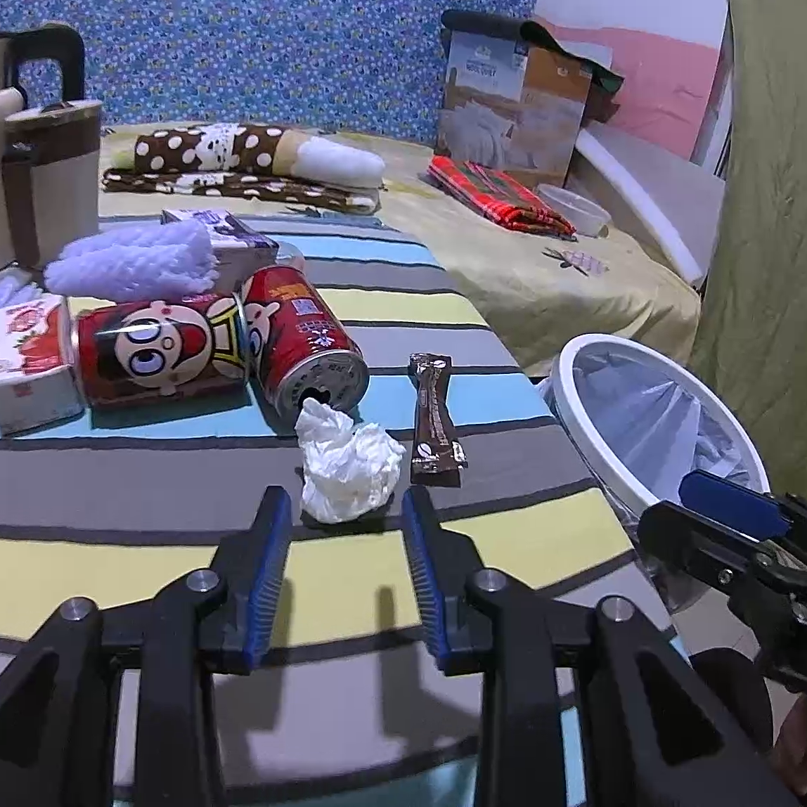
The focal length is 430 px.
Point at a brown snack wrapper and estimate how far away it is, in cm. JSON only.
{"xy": [438, 459], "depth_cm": 20.5}
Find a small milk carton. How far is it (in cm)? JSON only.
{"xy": [29, 386], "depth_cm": 16.4}
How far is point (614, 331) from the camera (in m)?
0.75
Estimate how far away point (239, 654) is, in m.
0.06
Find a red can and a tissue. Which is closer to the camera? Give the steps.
Red can: pixel (302, 351), depth ≈ 19.0 cm
Tissue: pixel (353, 465), depth ≈ 16.4 cm
Compare the depths: 16.4 < 19.0
Closer to the camera: tissue
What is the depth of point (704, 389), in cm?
33.4
